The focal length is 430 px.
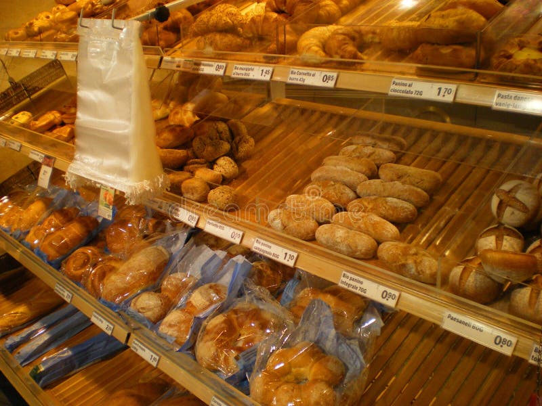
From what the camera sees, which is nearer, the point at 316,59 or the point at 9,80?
the point at 316,59

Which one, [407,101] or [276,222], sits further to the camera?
[407,101]

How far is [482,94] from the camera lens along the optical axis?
2.61 ft

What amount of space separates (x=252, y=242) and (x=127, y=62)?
24.1 inches

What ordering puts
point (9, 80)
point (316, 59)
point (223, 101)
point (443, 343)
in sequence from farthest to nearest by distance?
point (9, 80) > point (223, 101) > point (443, 343) > point (316, 59)

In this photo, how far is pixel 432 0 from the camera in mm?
1208

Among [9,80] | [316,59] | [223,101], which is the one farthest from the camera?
[9,80]

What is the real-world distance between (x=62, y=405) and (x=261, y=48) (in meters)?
1.56

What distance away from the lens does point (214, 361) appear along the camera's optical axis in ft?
3.92

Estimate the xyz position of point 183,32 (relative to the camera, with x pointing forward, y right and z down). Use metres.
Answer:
(1.57, -0.32, -0.62)

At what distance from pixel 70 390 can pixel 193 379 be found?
2.87 ft

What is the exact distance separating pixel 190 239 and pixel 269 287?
0.41 meters

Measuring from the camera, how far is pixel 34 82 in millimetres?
2623

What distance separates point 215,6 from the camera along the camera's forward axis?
1523mm

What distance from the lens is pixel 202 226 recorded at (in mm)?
1294

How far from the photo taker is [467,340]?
50.8 inches

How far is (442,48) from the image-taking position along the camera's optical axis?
0.92 metres

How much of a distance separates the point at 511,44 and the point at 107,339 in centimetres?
187

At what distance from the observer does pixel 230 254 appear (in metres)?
1.58

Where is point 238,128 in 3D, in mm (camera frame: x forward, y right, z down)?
(1661, -124, -286)

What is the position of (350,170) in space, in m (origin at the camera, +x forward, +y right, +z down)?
(1.30, 0.24, -0.10)

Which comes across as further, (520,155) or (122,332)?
(122,332)

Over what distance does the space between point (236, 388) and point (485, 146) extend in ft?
3.19
